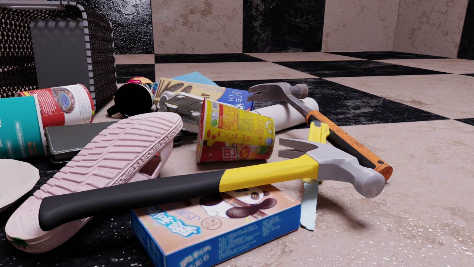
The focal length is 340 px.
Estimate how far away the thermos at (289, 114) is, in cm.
68.5
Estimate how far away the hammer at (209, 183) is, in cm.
35.0
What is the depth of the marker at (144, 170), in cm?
50.0
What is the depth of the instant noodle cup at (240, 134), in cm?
52.5
